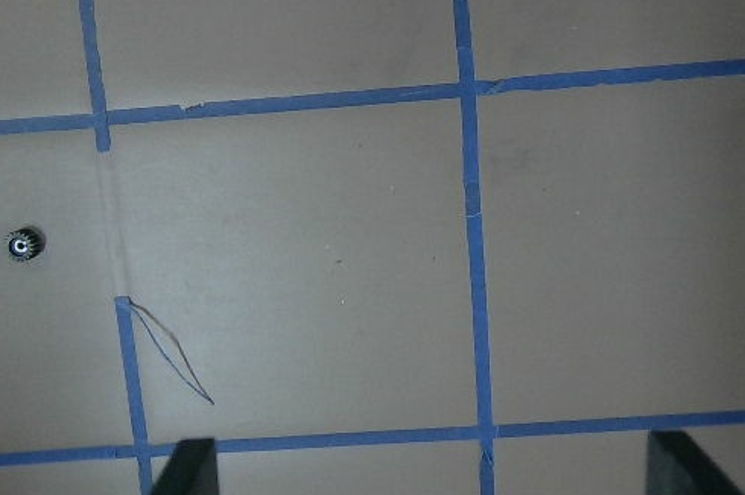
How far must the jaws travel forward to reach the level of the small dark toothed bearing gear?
326 millimetres

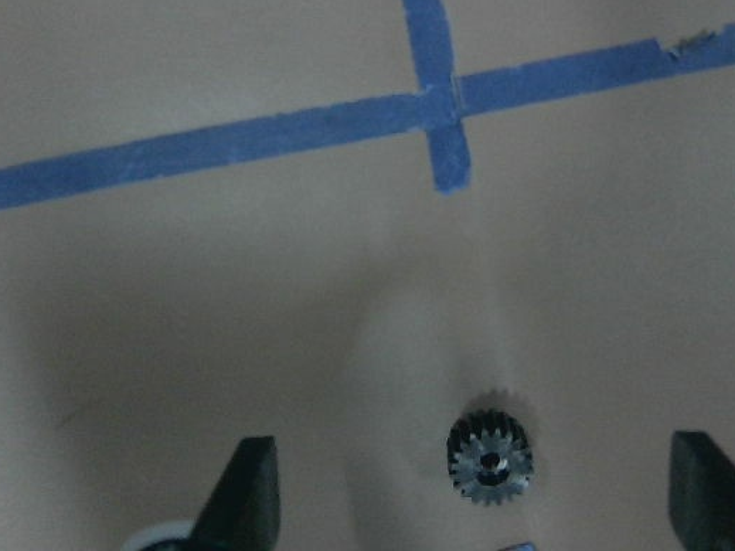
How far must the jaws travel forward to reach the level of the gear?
10 millimetres

